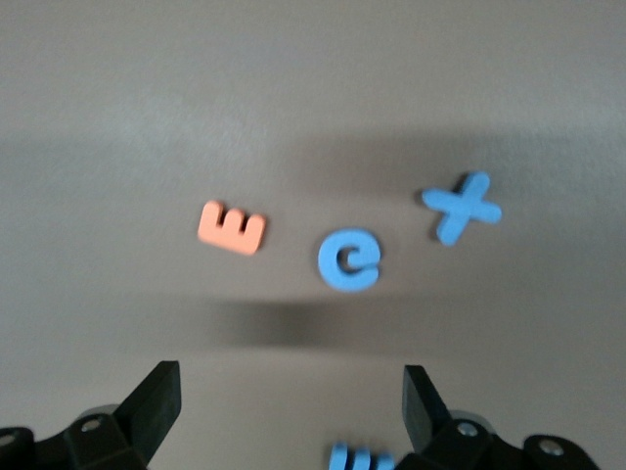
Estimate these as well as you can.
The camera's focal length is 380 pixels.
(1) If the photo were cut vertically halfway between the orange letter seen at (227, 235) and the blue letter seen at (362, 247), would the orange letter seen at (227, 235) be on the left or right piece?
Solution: left
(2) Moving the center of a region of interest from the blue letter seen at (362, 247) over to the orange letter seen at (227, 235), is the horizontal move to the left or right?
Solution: left
